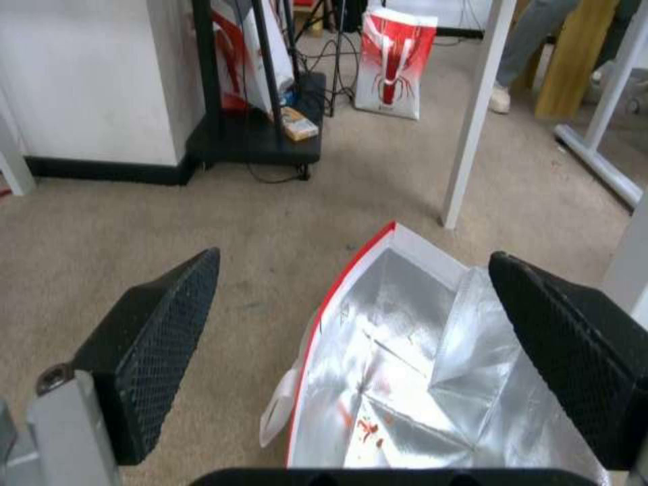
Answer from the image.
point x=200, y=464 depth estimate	48 centimetres
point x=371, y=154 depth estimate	119 centimetres
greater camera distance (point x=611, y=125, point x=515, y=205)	point x=611, y=125
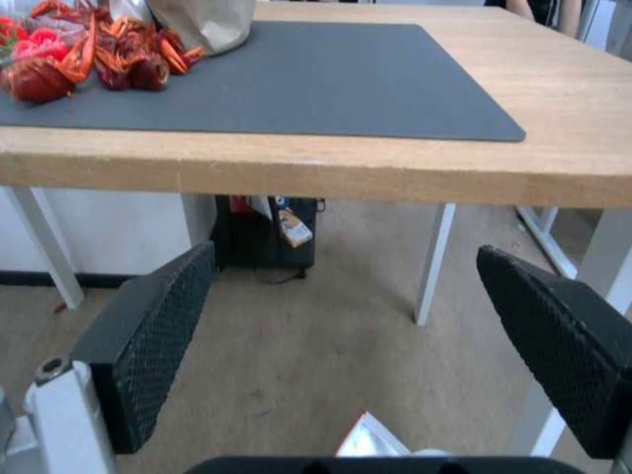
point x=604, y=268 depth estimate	34 centimetres
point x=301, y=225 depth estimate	128 centimetres
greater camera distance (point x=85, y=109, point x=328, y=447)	point x=328, y=447
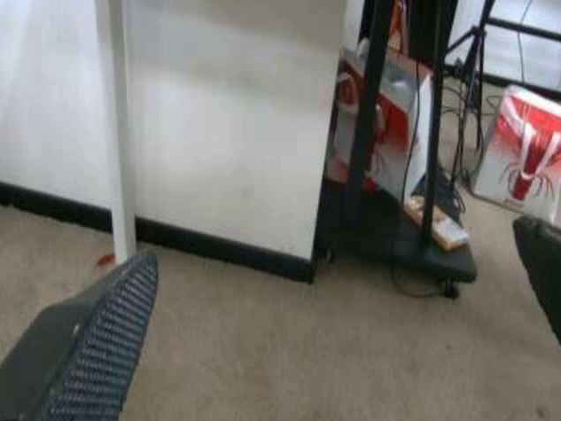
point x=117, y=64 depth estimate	83 centimetres
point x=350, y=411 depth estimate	80 centimetres
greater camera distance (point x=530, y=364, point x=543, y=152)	point x=543, y=152
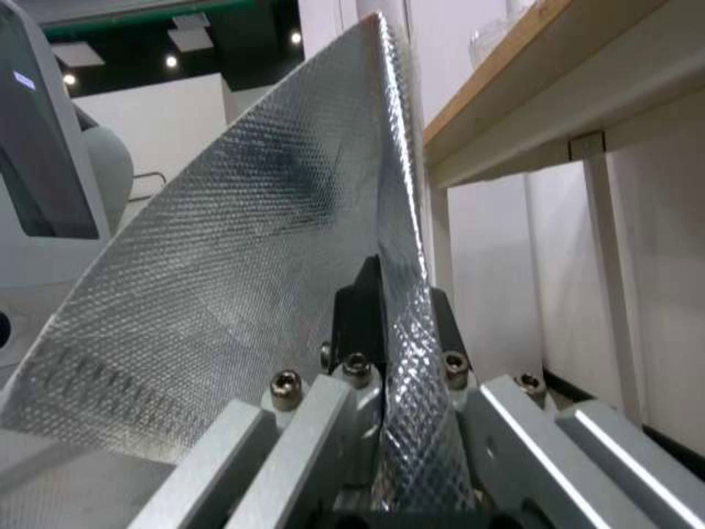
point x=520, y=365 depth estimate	143 centimetres
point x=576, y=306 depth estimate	123 centimetres
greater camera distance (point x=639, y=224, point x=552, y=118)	point x=639, y=224
